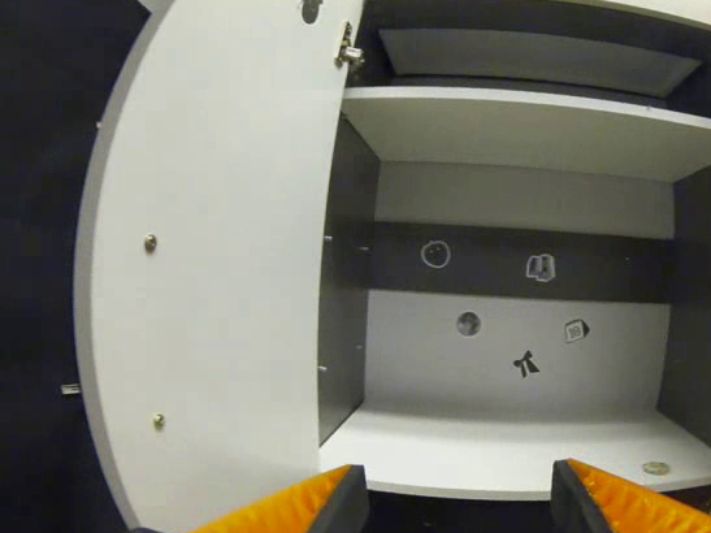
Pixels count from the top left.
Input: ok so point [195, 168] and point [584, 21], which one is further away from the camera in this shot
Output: point [584, 21]
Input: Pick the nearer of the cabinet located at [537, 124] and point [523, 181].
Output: cabinet located at [537, 124]
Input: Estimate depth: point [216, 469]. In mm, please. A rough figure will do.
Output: 236
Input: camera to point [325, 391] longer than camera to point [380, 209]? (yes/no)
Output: No
